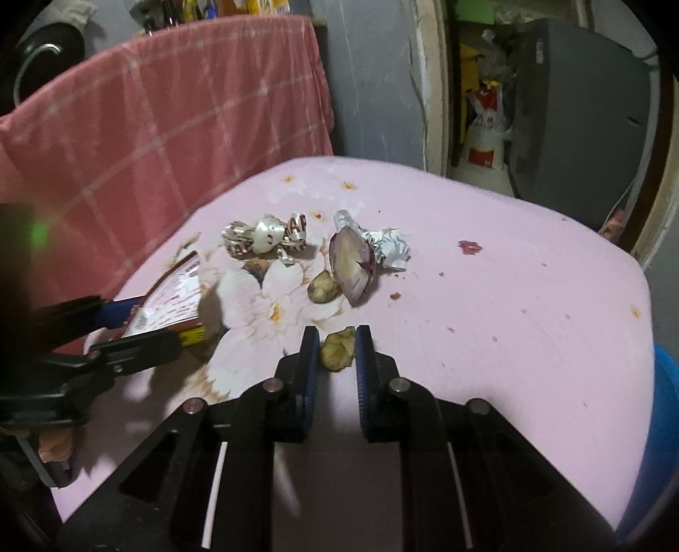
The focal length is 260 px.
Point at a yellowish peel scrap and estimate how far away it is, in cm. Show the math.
Pixel: (338, 350)
Opposite edges: (337, 331), (337, 372)
Size in the image = 372 - 331 = 41 px
True size: about 2.0 cm
Distance from the camera = focal length * true size / size in the image = 260 * 2.0 / 41 = 12.7 cm
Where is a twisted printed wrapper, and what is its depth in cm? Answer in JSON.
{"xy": [267, 238], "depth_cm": 17.7}
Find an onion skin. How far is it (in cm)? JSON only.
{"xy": [352, 263], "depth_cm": 14.0}
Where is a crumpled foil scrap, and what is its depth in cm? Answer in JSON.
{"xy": [391, 249], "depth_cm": 16.4}
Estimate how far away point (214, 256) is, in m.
0.197
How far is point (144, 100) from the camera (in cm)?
18.5
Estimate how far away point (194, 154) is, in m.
0.279
